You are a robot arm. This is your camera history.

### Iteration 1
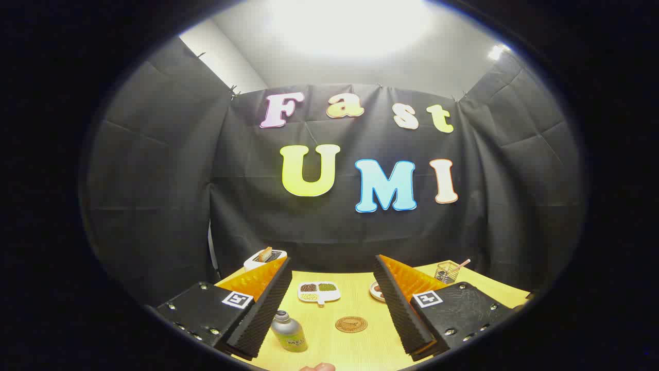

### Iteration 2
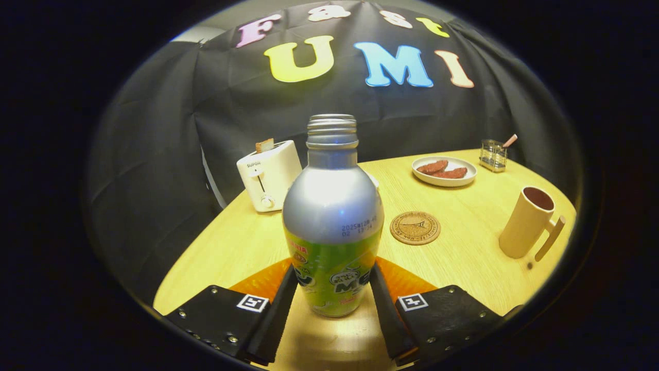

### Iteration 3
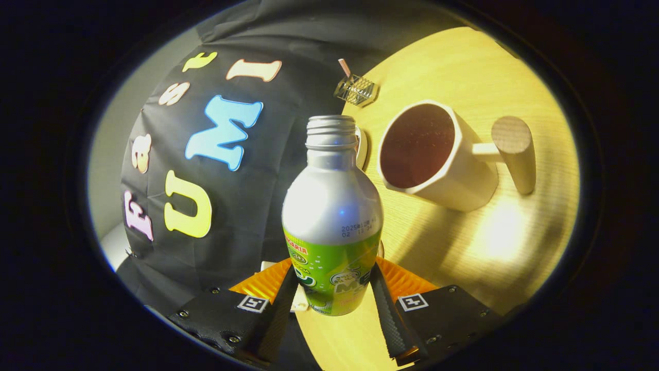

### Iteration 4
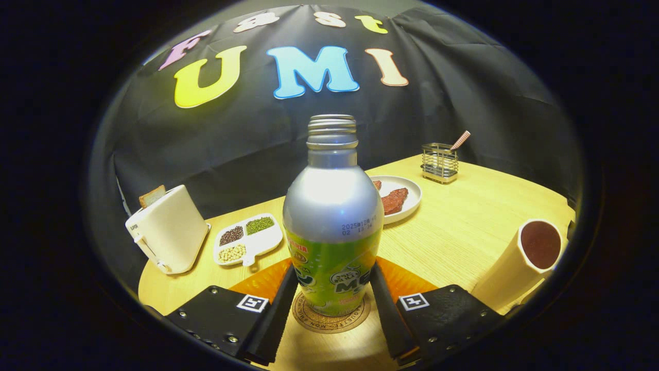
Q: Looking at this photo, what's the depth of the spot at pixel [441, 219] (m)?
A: Along the camera's viewing axis, the spot at pixel [441, 219] is 0.241 m out.
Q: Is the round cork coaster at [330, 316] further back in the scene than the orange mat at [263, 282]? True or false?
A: true
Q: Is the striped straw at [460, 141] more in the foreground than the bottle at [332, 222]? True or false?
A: false
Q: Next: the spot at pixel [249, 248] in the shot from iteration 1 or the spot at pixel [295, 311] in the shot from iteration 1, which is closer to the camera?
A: Measured from the camera, the closer of the spot at pixel [249, 248] in the shot from iteration 1 and the spot at pixel [295, 311] in the shot from iteration 1 is the spot at pixel [295, 311] in the shot from iteration 1.
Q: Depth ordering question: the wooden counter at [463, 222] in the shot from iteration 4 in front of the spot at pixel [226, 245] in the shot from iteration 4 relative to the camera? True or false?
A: true
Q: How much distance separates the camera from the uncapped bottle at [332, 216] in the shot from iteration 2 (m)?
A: The camera sees the uncapped bottle at [332, 216] in the shot from iteration 2 at a depth of 0.080 m.
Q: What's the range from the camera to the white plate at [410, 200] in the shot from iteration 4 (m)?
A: The image puts the white plate at [410, 200] in the shot from iteration 4 at a depth of 0.304 m.
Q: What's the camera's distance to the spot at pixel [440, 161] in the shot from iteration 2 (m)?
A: The camera is separated from the spot at pixel [440, 161] in the shot from iteration 2 by 0.434 m.
